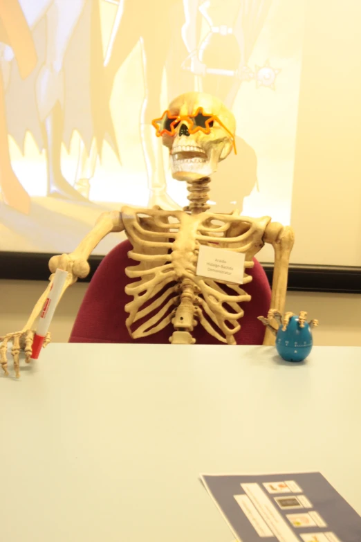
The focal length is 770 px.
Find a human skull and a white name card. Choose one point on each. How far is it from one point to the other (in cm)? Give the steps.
Human skull: pixel (199, 142), depth ~ 156.3 cm
White name card: pixel (220, 264), depth ~ 152.8 cm
Difference across the image ~ 25.2 cm
Depth difference = 156.3 - 152.8 = 3.5 cm
Distance = sqrt(difference across the image**2 + depth difference**2) = sqrt(25.2**2 + 3.5**2) = 25.4 cm
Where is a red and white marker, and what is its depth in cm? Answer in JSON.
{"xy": [48, 311], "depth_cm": 129.1}
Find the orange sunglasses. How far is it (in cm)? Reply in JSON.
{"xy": [192, 122], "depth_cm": 155.7}
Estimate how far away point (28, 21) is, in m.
1.943
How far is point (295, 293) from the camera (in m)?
2.081
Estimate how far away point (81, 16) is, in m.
1.945
